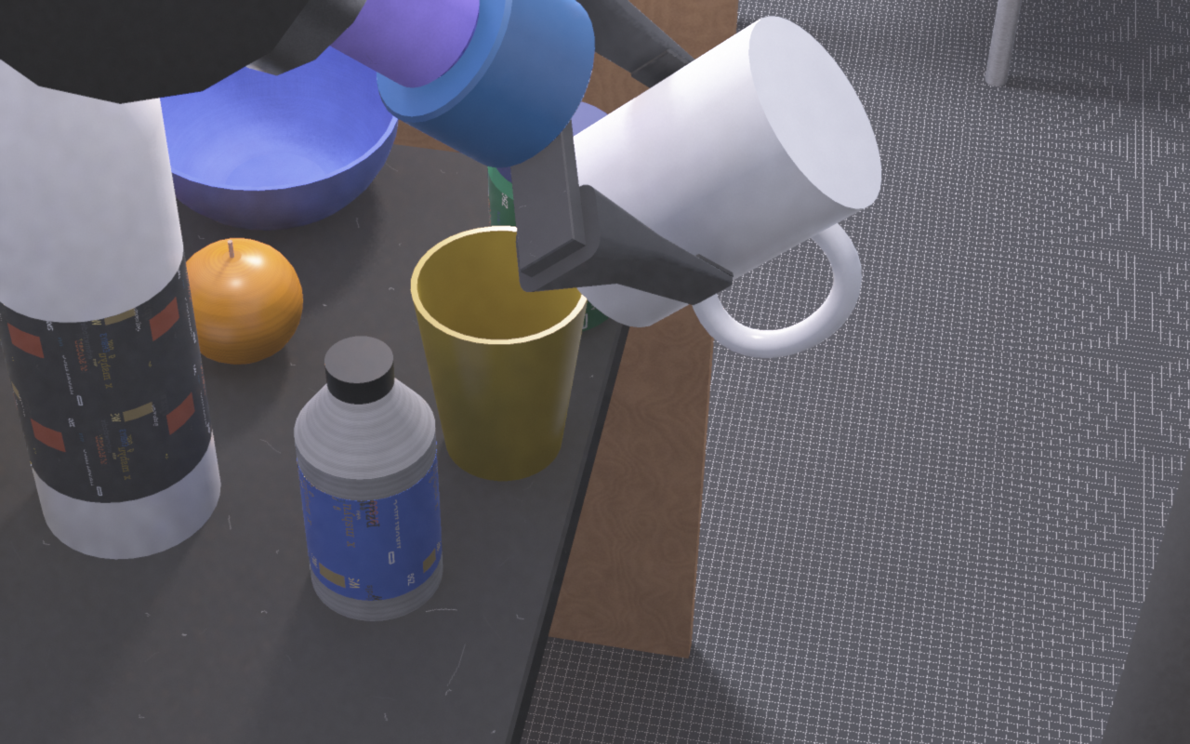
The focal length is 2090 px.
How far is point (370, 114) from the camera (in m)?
1.225
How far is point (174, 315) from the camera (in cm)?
94.0
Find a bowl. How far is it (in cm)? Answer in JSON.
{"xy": [279, 143], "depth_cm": 124.5}
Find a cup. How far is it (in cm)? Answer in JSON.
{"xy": [496, 379], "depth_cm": 99.3}
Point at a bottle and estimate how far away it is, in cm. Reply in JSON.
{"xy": [369, 486], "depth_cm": 92.5}
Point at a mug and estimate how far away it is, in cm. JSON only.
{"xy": [741, 175], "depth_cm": 68.4}
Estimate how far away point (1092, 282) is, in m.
2.360
